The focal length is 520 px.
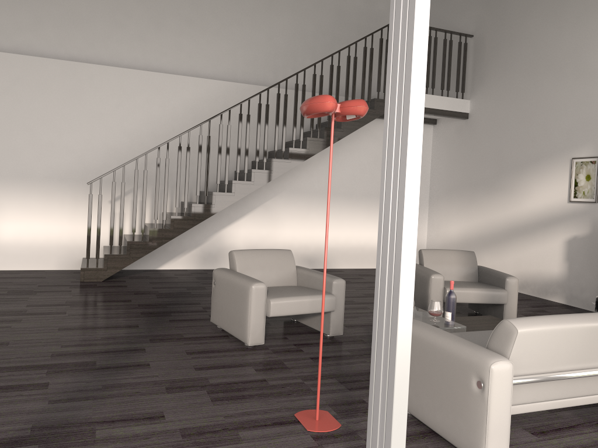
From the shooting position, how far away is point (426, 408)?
2818 mm

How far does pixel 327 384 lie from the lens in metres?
3.48

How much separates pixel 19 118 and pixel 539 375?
23.5 ft

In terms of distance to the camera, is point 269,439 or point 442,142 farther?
point 442,142

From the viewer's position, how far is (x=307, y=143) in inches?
303

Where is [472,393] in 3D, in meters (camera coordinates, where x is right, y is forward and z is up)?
(0.83, 2.49, -0.91)

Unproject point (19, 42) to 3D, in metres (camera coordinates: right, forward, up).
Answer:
(-4.34, 8.04, 2.52)

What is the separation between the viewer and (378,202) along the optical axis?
930cm

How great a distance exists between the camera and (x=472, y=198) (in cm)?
856

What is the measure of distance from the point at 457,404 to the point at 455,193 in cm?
678

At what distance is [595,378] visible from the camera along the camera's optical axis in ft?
9.15

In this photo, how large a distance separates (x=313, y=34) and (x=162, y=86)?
133 inches

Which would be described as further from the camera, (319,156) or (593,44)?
(319,156)

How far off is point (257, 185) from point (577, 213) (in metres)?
4.28

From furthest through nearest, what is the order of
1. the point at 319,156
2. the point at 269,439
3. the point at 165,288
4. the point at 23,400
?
the point at 319,156, the point at 165,288, the point at 23,400, the point at 269,439

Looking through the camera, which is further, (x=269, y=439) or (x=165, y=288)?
(x=165, y=288)

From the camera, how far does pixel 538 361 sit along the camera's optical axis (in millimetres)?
2578

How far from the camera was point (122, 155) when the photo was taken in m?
7.70

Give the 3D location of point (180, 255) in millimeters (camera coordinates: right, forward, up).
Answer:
(-1850, 8057, -798)

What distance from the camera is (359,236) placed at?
30.1ft

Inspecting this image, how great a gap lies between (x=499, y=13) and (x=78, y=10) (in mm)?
6708

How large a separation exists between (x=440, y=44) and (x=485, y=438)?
8.41 meters

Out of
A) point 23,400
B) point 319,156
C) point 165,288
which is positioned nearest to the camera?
point 23,400
